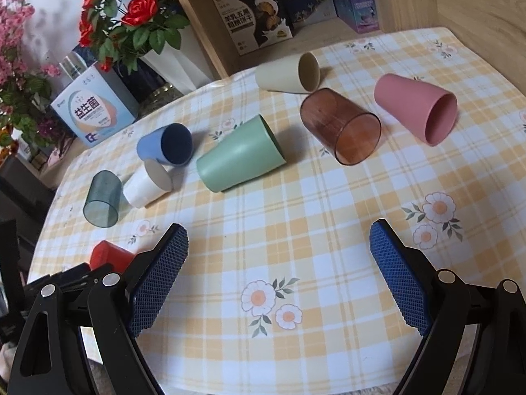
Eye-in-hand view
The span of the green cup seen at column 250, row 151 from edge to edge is 63mm.
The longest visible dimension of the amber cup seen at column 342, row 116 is 107mm.
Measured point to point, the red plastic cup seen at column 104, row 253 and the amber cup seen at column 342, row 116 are 331mm apart.
